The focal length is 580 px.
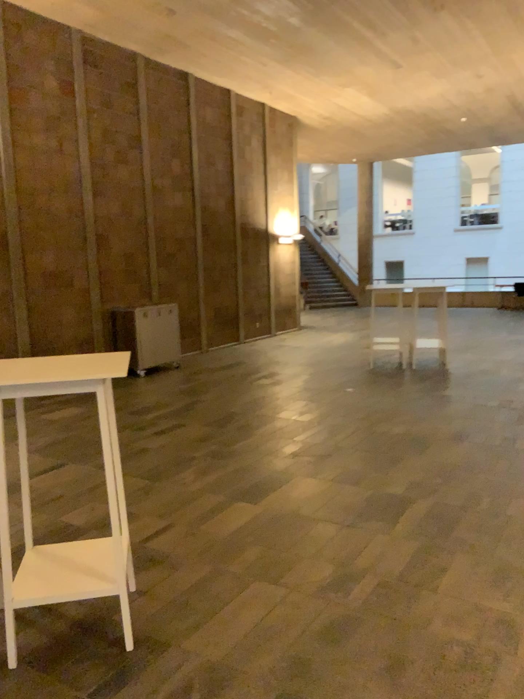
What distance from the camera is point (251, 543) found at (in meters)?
3.28

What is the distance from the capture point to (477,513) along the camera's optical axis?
11.7 feet

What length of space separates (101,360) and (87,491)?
2.01 meters

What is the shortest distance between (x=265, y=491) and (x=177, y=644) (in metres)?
1.63

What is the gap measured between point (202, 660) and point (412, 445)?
9.71 feet

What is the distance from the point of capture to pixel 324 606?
2660 millimetres

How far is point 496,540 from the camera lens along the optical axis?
3.22 m

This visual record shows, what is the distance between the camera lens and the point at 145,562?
10.2 ft

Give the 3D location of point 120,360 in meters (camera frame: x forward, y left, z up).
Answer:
(2.40, 0.59, -0.05)

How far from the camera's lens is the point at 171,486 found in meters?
4.15

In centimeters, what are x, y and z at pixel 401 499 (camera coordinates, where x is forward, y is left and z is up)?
(381, -90, -99)

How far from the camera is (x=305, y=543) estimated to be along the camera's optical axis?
3.27 m

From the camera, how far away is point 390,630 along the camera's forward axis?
8.11 ft

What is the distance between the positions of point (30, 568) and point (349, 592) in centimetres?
145

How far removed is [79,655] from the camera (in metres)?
2.39

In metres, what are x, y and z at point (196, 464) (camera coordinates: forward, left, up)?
(4.57, 0.52, -0.91)
